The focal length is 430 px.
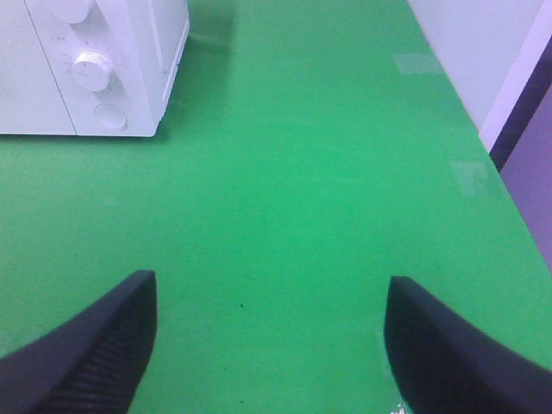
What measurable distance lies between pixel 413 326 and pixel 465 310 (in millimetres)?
333

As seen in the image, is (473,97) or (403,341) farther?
(473,97)

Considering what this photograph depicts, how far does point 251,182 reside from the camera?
0.496 metres

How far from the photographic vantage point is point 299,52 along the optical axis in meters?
0.679

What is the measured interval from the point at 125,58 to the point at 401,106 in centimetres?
36.2

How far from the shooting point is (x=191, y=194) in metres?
0.481

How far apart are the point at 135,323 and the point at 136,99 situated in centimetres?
41.8

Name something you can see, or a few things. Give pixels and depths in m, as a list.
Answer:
- round button (109, 116): 0.489 m

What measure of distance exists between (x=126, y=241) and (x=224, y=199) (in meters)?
0.111

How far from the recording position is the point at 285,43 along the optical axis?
69.3cm

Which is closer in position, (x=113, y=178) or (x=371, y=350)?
(x=371, y=350)

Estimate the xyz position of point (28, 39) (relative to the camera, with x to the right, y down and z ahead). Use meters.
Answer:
(-0.239, -0.148, 0.422)

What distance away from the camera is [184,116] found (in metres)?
0.568

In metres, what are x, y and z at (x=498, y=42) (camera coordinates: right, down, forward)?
(0.269, -0.181, 0.529)

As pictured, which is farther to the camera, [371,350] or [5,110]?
[5,110]

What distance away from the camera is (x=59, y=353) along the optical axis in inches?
2.89

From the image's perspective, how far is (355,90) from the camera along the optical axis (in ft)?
2.029

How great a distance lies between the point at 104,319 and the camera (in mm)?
84
